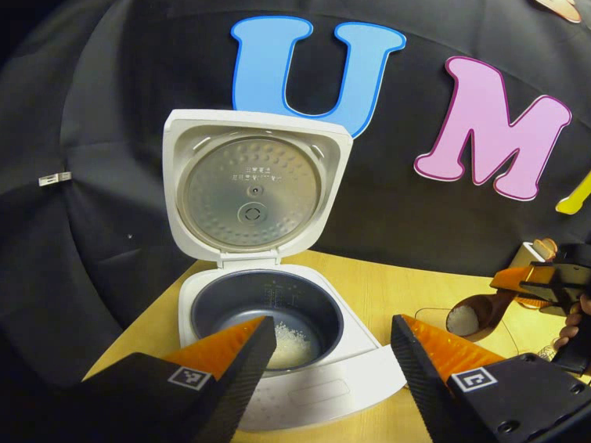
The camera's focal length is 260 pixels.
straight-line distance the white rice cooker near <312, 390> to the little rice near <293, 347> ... 20 centimeters.
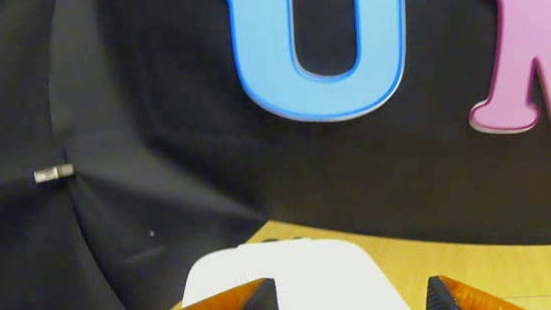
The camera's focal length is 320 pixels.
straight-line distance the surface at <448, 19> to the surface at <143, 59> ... 62 centimeters.
